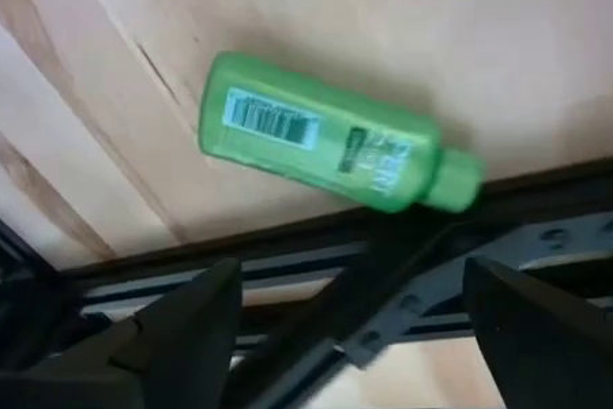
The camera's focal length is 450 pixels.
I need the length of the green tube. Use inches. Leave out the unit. 4.0
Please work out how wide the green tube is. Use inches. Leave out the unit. 1.4
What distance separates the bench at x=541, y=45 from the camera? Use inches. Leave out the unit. 5.6
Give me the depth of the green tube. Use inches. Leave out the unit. 5.9
